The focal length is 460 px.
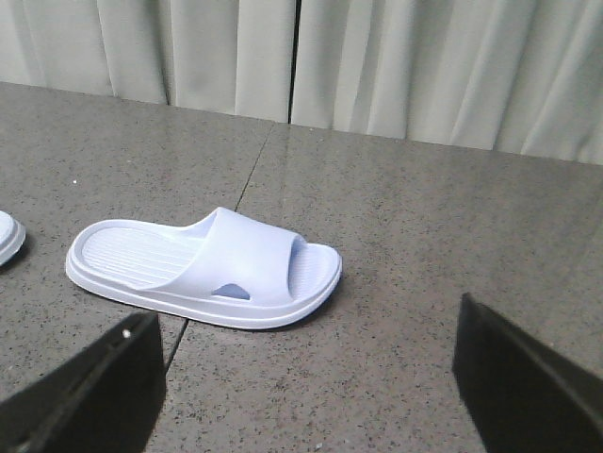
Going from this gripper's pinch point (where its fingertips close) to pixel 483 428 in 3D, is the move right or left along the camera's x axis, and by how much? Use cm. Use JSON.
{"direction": "right", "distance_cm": 3.7}

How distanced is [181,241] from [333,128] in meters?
0.397

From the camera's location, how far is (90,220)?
19.25 inches

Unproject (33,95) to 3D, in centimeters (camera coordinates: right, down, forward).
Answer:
(-42.2, -19.1, 74.5)

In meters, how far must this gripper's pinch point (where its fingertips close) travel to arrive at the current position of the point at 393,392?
0.261

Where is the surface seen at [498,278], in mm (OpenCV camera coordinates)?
(203, 64, 472)

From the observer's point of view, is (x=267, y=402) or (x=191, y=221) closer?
(x=267, y=402)

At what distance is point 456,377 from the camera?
4.58 inches

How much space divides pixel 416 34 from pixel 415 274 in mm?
369

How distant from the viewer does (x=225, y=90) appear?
2.434 feet

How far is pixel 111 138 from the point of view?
649 mm

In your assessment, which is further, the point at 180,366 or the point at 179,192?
the point at 179,192

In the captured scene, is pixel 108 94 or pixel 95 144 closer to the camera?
pixel 95 144

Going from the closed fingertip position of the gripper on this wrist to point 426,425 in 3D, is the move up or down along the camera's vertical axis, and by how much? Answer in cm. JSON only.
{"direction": "down", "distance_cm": 11.5}

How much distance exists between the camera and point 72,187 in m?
0.538

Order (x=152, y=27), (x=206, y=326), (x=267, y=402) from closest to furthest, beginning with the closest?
(x=267, y=402) < (x=206, y=326) < (x=152, y=27)

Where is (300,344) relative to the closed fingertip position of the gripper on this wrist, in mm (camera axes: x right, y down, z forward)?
(-2, 73, 261)

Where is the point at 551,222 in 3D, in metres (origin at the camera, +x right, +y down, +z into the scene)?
(0.311, 0.008, 0.574)

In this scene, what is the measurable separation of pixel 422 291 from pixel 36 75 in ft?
2.302

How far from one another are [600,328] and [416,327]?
0.172 meters

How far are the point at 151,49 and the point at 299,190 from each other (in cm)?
34.1

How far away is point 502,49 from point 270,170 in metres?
0.366

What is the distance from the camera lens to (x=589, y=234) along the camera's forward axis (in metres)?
0.559

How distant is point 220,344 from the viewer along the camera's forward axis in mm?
369

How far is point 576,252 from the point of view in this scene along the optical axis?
0.526 metres

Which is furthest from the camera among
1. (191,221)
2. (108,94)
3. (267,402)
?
(108,94)

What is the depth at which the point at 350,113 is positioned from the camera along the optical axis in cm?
73.3
